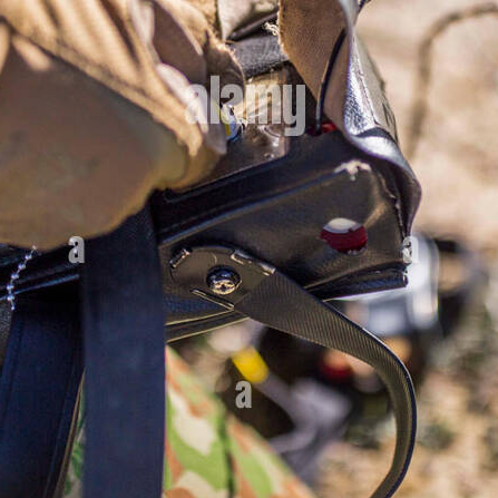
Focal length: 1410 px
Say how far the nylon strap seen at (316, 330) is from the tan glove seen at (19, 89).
21.3 centimeters

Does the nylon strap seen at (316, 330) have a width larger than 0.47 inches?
yes

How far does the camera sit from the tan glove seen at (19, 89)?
61.0 centimeters

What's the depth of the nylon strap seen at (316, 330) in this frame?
72.6 centimeters

